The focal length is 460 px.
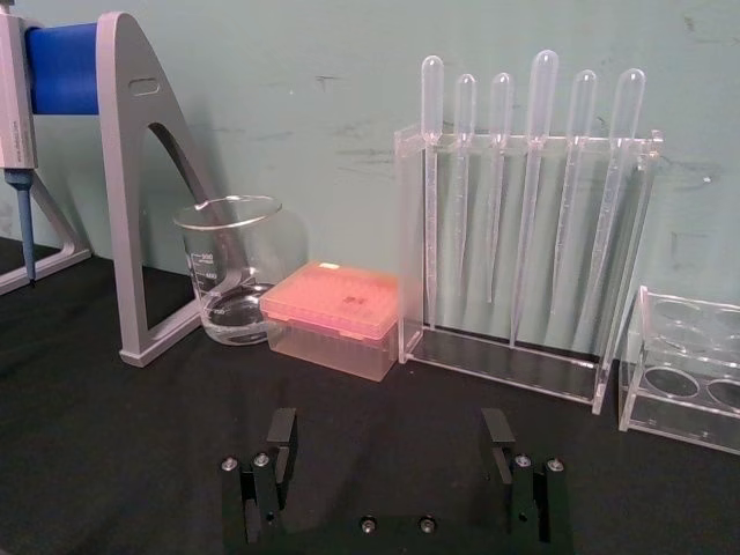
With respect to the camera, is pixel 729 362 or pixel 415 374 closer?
pixel 729 362

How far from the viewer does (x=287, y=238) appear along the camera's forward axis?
470 millimetres

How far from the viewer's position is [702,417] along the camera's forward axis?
289 mm

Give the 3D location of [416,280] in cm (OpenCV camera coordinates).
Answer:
(4.2, 0.2, 38.6)

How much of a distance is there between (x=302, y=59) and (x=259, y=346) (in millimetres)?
251

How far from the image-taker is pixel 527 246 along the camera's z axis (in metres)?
0.354

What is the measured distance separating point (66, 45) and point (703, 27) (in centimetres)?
44.7

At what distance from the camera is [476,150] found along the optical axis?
30.5 centimetres

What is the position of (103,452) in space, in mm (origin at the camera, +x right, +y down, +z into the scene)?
(-181, 120, 310)

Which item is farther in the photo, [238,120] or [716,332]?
[238,120]

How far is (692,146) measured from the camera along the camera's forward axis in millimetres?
288

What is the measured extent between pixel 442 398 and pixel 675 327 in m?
0.168

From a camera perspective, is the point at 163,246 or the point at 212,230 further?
the point at 163,246

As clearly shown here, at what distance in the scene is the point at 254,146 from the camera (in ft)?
1.438

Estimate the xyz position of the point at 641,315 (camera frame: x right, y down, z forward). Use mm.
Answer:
(191, 26, 315)

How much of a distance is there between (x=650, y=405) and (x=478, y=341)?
137 mm

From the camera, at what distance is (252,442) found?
312 mm

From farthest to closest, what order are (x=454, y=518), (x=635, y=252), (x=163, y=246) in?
(x=163, y=246)
(x=635, y=252)
(x=454, y=518)

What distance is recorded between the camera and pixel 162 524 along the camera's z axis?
26.0cm

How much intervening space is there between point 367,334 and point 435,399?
0.231 feet

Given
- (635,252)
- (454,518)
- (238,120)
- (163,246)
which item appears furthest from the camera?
(163,246)

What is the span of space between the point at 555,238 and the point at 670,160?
0.088 metres

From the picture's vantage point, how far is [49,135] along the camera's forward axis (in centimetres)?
56.3
